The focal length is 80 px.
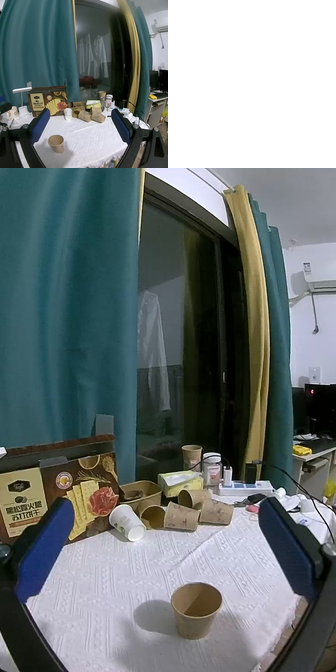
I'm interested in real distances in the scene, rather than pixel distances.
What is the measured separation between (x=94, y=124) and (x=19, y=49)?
90.6cm

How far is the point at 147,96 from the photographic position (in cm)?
86.4

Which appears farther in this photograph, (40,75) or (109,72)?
(109,72)

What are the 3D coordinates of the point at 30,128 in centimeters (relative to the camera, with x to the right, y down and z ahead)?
(-5.4, 4.4, 6.1)

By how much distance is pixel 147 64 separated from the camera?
83.8 cm

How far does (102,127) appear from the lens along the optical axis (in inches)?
19.40

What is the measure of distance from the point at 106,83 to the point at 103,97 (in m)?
0.668

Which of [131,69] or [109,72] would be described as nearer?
[131,69]

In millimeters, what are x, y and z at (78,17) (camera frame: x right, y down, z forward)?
(-62, -916, 862)

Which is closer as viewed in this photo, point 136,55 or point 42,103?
point 42,103

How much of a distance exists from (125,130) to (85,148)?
388mm

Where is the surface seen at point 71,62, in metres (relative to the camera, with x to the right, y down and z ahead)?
(-0.104, -0.185, 0.685)

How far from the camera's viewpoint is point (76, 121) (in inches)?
23.18

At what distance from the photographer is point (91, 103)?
0.700 metres

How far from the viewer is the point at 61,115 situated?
66.6 centimetres

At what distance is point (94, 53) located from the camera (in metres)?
1.194

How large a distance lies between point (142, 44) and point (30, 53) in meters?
1.334

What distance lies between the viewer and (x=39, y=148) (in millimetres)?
292

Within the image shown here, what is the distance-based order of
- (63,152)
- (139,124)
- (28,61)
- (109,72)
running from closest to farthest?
(63,152) < (139,124) < (28,61) < (109,72)

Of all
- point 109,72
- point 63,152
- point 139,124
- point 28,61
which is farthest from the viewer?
point 109,72

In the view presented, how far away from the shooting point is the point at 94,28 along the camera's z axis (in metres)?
1.011

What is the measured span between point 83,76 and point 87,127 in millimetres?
806

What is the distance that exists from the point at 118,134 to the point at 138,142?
1.541 feet
